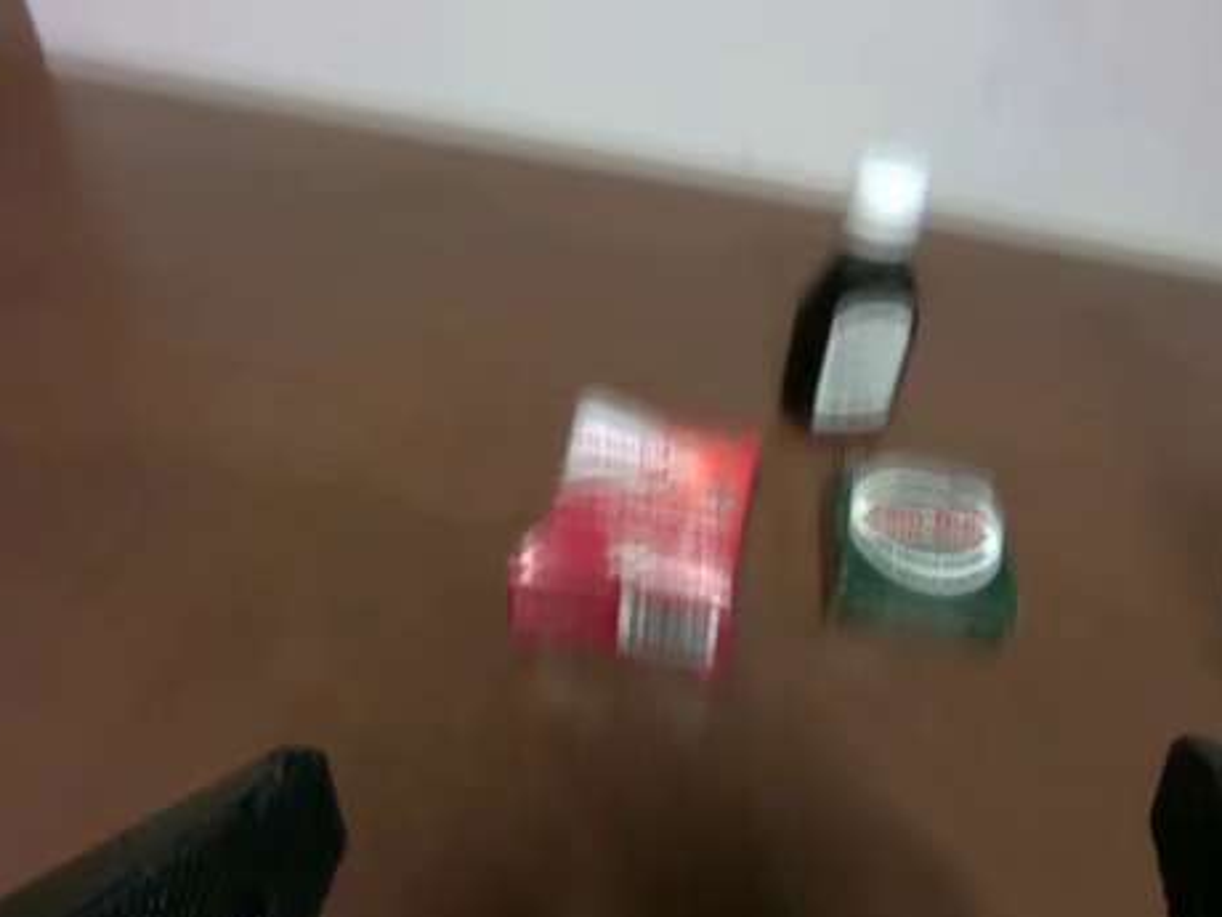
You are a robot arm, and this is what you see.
<question>Perspective aside, which is larger in reality, the red packet or the white cap located at (888, 200)?</question>
<answer>red packet</answer>
<question>With the white cap located at (888, 200) as the goal, is the required motion of the red packet to the left or to the right in the image?</question>
<answer>right</answer>
<question>With the white cap located at (888, 200) as the fixed target, is the red packet moved down or up in the image?</question>
<answer>up</answer>
